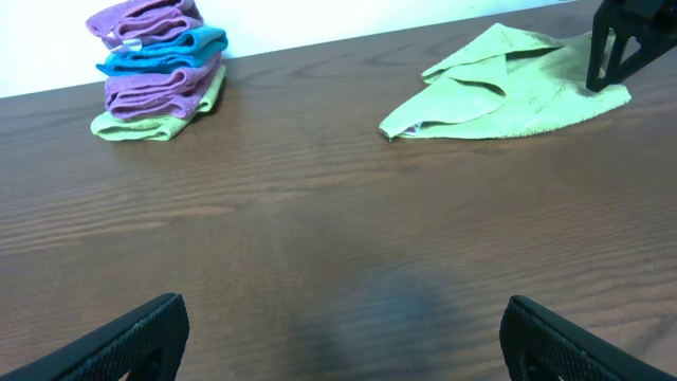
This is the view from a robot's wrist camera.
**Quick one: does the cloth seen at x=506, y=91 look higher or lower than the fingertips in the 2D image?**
Higher.

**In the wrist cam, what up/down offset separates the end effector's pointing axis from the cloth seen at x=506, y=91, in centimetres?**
Up by 0.2 centimetres.

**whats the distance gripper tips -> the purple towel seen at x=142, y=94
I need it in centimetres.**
40.8 centimetres.

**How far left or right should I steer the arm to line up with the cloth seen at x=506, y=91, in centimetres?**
Right by 19.1 centimetres.

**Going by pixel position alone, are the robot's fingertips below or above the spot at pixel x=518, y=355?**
Above.

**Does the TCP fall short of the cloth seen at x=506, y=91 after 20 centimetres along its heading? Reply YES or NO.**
YES.

